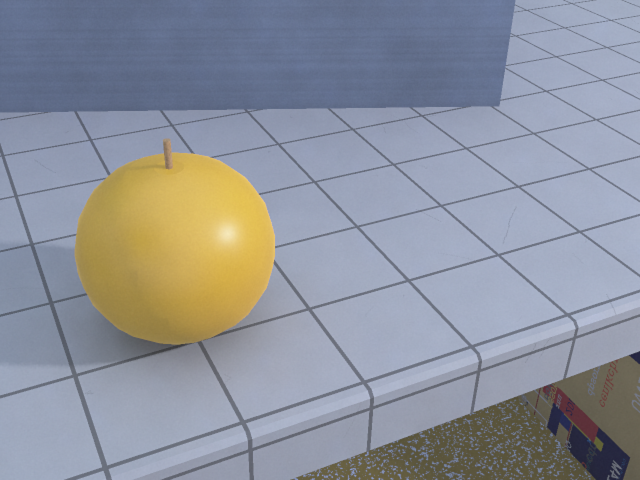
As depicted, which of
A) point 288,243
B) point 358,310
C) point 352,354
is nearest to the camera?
point 352,354

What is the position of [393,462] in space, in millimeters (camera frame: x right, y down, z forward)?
(110, 334, 1208)

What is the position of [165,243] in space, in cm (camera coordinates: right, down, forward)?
(-4.8, 0.1, 25.2)

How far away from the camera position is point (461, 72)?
0.458m

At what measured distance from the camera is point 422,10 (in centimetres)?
43.7

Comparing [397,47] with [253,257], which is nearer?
[253,257]

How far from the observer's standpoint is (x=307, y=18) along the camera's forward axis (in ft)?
1.426

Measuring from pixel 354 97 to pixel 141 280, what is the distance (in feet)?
0.791

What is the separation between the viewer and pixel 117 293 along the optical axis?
25.8cm

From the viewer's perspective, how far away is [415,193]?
385mm

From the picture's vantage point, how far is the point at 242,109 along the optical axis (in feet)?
1.513

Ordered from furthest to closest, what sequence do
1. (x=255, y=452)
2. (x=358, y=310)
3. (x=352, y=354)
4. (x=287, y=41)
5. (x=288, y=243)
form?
(x=287, y=41), (x=288, y=243), (x=358, y=310), (x=352, y=354), (x=255, y=452)

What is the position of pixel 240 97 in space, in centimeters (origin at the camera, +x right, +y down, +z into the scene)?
(-4.5, -8.1, 45.7)

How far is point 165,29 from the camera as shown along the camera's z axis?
43.3 cm

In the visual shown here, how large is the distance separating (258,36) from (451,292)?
197 millimetres

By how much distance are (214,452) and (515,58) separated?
0.378 m

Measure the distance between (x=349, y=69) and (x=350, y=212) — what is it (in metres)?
0.118

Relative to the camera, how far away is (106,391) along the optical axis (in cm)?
27.1

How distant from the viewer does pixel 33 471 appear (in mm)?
242

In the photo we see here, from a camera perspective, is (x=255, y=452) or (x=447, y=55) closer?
(x=255, y=452)

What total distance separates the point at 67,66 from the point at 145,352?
0.714ft

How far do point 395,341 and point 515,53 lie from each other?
1.038ft
